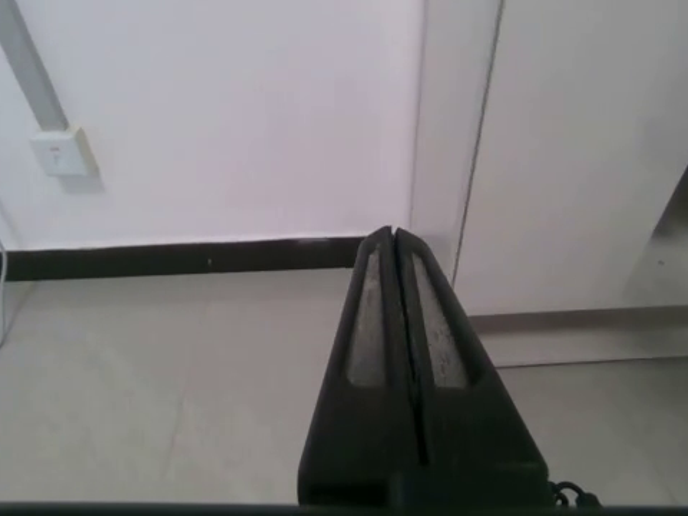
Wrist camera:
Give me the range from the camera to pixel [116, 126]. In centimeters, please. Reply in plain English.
61.1 cm.

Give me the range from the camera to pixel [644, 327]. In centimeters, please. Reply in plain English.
64.6 cm.

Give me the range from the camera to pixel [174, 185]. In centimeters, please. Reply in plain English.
66.4 cm.

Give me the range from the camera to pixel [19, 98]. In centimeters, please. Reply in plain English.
58.0 cm.

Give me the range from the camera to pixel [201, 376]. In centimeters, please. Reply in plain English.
61.9 cm.

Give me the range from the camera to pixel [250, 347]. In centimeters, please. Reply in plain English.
65.2 cm.

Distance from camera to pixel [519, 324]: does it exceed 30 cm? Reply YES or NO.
YES

